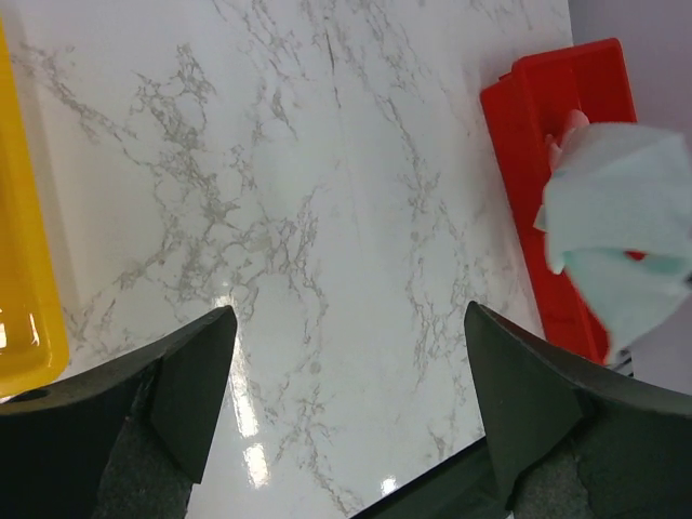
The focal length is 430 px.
the yellow tray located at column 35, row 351 lateral side vs the fingertips: left
remaining stroke from the fingertips to the yellow tray (centimetres): 5.3
